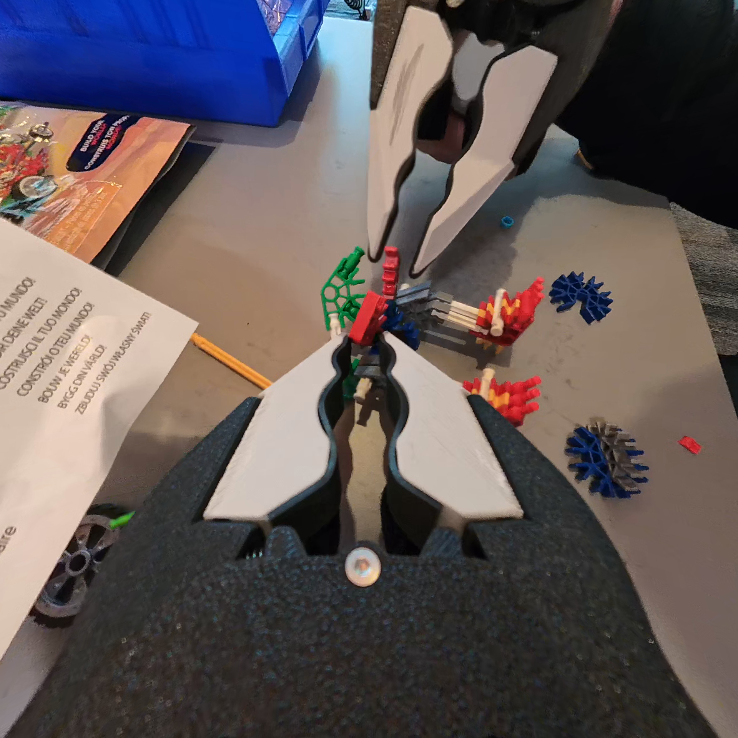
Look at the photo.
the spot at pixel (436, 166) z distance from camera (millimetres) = 264
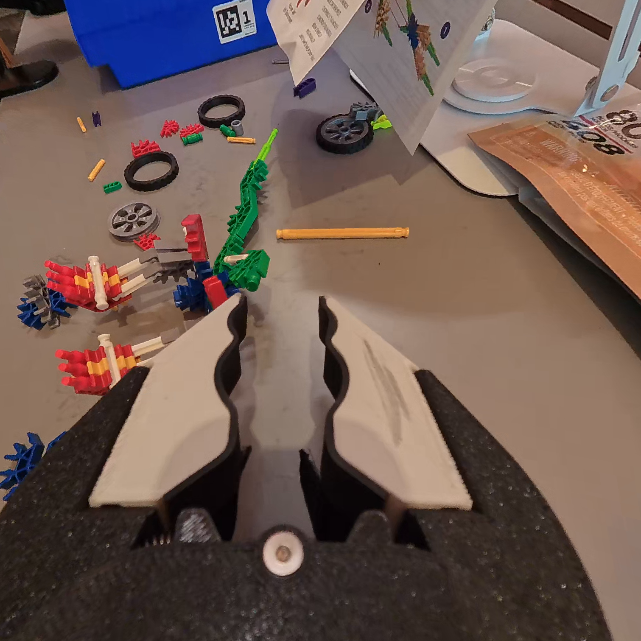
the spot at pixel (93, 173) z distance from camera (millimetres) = 282
